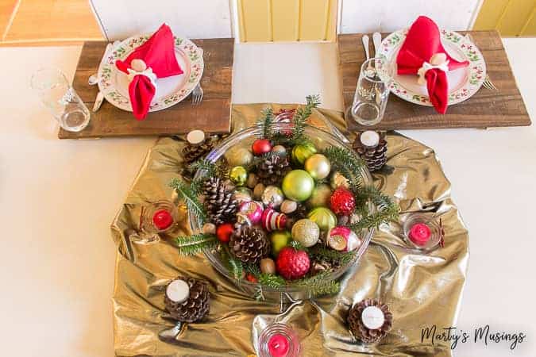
> Give me the direct distance from the clear glass tumbler at (372, 92) to the pine cone at (190, 303).
2.1 ft
> how far away is the spot at (348, 198) from the camera in this shot
4.7 ft
> the depth at the holly patterned plate at (455, 77)?
5.6 ft
> How far does the pine cone at (190, 303) lie from the point of view of this shot?
4.6 ft
> Depth estimate for the spot at (109, 214), please.
5.1 ft
> What depth would a depth sensor at the camera report for the fork at (487, 79)?
5.6 ft
> i need the depth for the red cloth napkin at (423, 53)
5.5 ft
